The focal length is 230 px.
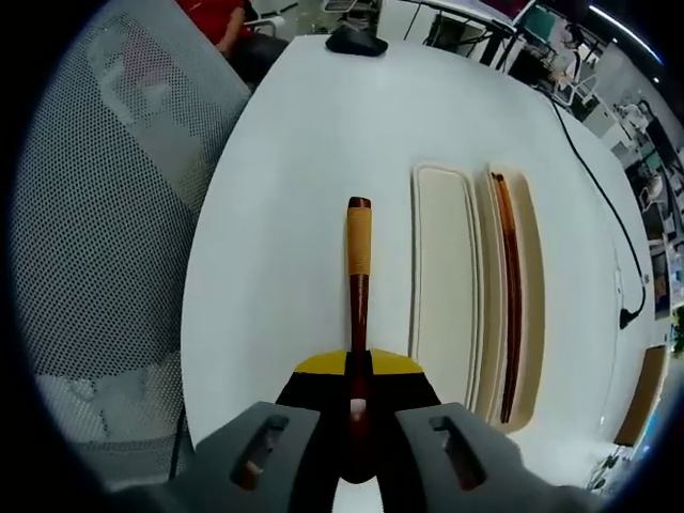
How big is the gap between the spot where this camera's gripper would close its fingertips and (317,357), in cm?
4.4

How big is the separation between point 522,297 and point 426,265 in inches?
3.64

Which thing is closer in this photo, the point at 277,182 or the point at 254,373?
the point at 254,373

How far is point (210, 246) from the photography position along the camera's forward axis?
0.509 ft

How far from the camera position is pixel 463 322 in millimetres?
149

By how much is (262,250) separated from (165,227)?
0.331ft

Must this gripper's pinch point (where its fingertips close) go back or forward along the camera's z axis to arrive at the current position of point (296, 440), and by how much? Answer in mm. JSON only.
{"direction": "back", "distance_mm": 84}

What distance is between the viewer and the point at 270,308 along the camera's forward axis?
146 millimetres

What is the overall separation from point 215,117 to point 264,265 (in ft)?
0.599

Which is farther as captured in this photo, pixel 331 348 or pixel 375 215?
pixel 375 215

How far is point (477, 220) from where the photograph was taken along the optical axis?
17.3 cm

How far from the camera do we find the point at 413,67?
0.831 ft

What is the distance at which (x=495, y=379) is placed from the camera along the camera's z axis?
0.395 feet

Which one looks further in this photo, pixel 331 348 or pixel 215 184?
pixel 215 184

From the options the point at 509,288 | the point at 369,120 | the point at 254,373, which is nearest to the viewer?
the point at 254,373

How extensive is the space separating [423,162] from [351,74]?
0.174 m

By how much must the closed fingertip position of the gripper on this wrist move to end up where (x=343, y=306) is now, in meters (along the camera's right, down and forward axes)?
(-0.018, -0.018, 0.022)

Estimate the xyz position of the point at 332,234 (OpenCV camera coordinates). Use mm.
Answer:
(-15, -11, 164)

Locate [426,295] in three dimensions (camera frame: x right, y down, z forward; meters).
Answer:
(0.052, 0.032, 0.154)

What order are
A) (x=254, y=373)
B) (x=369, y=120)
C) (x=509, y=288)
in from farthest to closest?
(x=369, y=120) > (x=509, y=288) > (x=254, y=373)

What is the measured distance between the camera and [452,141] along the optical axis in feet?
0.668

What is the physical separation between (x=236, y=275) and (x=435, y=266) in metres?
0.148

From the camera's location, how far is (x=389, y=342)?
144 millimetres

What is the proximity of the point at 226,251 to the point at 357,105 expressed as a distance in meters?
0.198

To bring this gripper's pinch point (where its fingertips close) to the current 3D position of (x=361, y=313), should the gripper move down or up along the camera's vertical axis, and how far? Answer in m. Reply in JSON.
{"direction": "up", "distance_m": 0.019}

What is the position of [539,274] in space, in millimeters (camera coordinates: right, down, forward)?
(157, 20, 144)

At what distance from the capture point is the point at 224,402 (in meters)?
0.120
